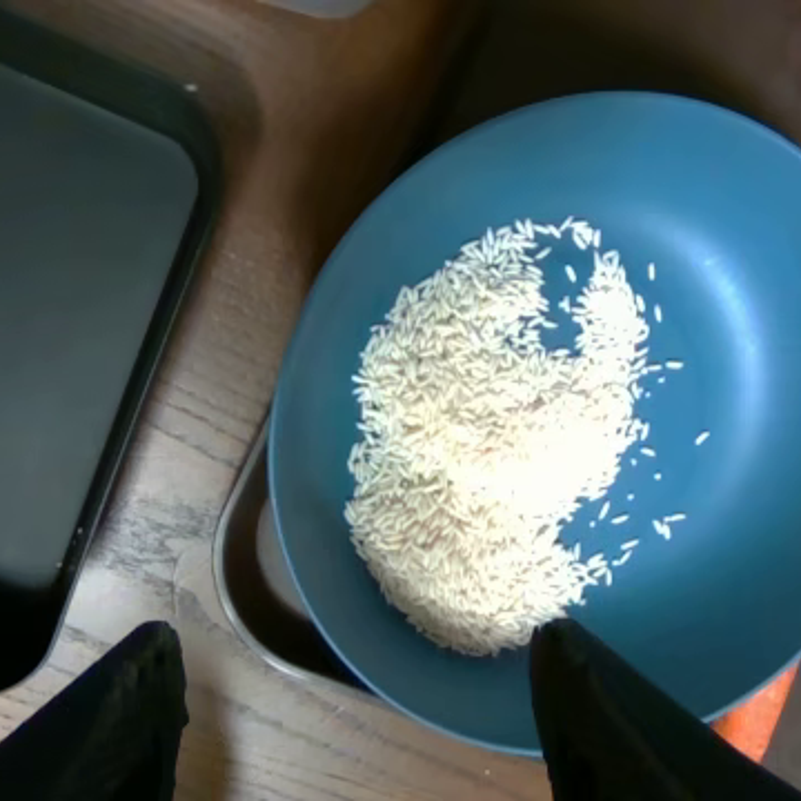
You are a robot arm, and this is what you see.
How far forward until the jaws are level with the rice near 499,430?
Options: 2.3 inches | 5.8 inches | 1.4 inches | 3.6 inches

5.8 inches

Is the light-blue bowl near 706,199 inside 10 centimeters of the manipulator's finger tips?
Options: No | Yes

No

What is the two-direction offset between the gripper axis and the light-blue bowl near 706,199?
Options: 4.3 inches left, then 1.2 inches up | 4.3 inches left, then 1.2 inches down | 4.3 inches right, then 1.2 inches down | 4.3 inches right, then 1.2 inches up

4.3 inches right, then 1.2 inches up

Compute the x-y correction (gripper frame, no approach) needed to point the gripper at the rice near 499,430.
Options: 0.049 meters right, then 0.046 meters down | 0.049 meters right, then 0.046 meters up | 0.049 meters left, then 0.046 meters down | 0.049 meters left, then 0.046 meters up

0.049 meters right, then 0.046 meters down

